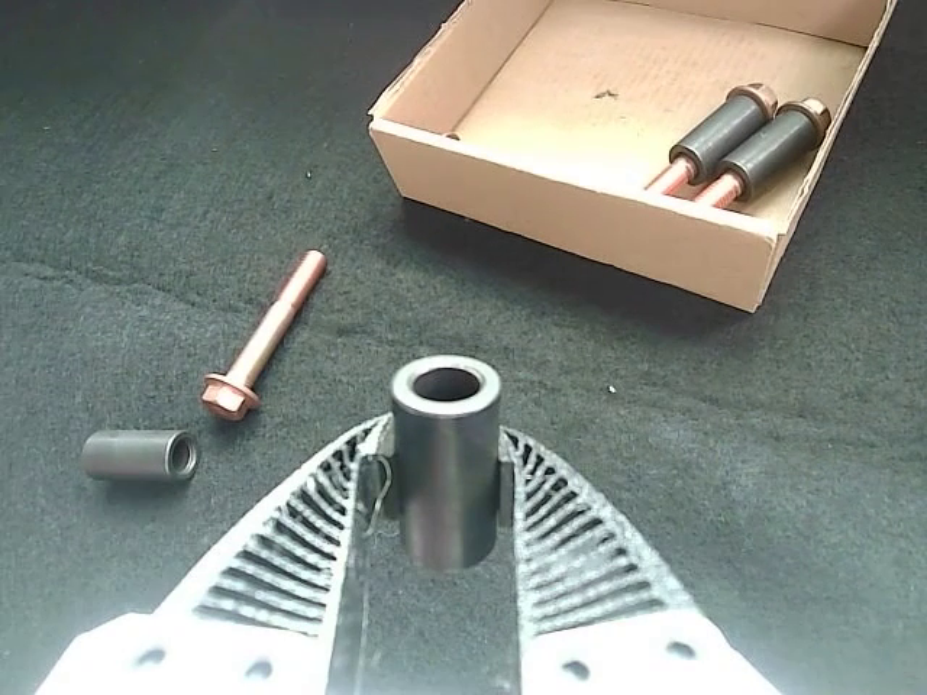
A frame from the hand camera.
- the loose bolt camera distance: 10.1in.
- the loose sleeve measured length: 1.6in.
- distance camera to the box: 9.0in.
- range to the loose sleeve: 9.2in.
- Distance (the loose bolt seen at column 268, row 339, the loose sleeve seen at column 142, row 455): 2.4in.
- the loose sleeve breadth: 0.7in.
